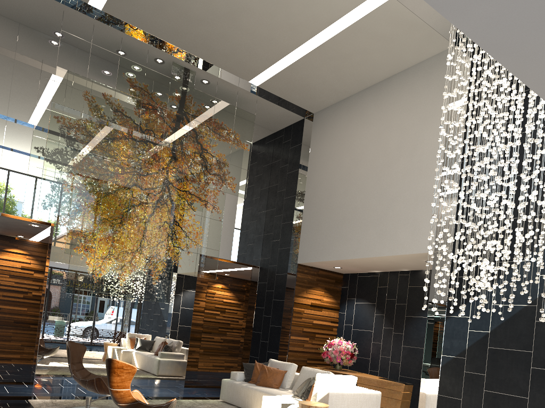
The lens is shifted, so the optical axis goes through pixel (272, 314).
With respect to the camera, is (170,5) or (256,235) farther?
(256,235)

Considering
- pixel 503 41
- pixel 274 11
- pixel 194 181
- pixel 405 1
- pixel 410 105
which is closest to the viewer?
pixel 503 41

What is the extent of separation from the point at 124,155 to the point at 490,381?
260 inches

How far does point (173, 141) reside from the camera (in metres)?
8.18

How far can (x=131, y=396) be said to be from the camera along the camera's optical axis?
466 centimetres

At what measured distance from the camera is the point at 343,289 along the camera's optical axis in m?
10.1

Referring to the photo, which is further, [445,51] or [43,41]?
[43,41]

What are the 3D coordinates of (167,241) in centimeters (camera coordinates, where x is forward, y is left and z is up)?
(819, 187, 129)

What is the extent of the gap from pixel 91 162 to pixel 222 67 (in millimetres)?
2920

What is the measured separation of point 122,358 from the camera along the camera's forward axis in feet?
28.6

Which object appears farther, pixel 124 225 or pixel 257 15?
pixel 124 225

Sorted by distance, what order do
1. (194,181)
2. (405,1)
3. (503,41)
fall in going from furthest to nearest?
(194,181) → (405,1) → (503,41)

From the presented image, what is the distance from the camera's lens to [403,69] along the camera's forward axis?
7.61 metres

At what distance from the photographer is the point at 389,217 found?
753 centimetres

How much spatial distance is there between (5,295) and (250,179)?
5.97 m

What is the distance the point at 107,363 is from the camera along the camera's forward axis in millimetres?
4680

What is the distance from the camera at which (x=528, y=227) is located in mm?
4455

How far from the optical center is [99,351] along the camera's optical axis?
333 inches

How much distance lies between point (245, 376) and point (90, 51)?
638 centimetres

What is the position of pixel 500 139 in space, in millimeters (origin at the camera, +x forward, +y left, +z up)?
(4901, -2430, 1868)

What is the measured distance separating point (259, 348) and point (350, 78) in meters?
5.56

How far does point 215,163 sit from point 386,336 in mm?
4665

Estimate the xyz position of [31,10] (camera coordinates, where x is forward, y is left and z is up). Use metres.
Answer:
(7.16, 3.77, 4.75)
